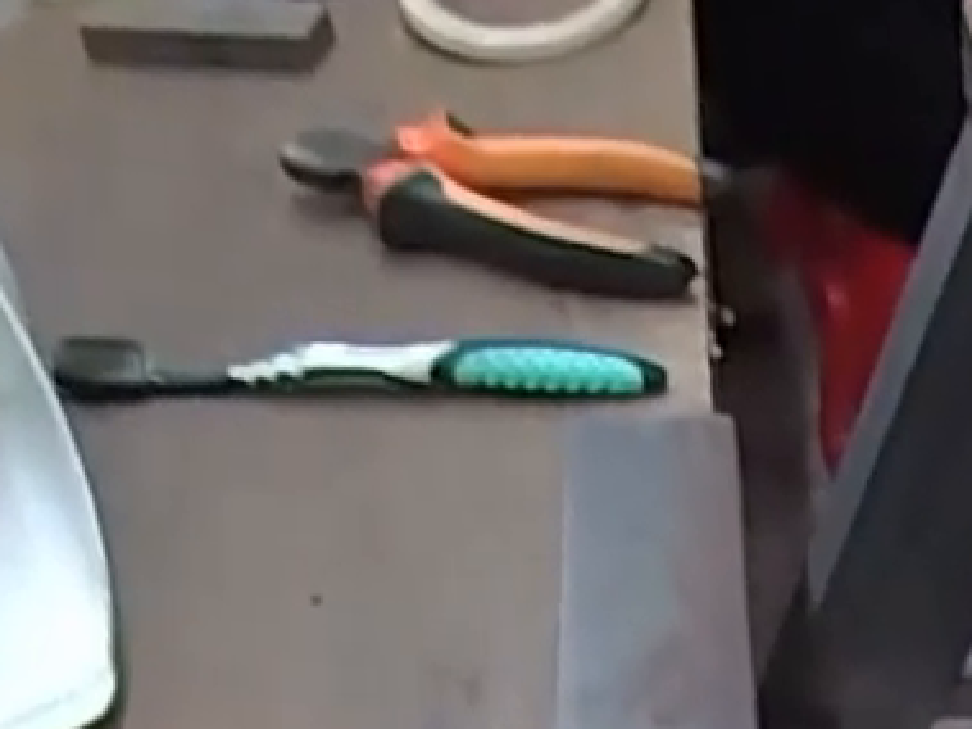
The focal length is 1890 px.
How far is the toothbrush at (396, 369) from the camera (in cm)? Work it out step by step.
Edge pixels: (55, 365), (666, 369)
True size across the line of sight ~ 18.3 cm
Size in the image = sqrt((666 - 55)**2 + (369 - 365)**2) = 611 px
Distance = focal length * true size / size in the image = 1890 * 18.3 / 611 = 56.6 cm
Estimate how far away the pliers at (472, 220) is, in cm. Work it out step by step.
Edge pixels: (279, 153), (702, 207)
True size across the line of sight ~ 14.0 cm
Size in the image = sqrt((702 - 279)**2 + (207 - 153)**2) = 426 px
Distance = focal length * true size / size in the image = 1890 * 14.0 / 426 = 62.1 cm
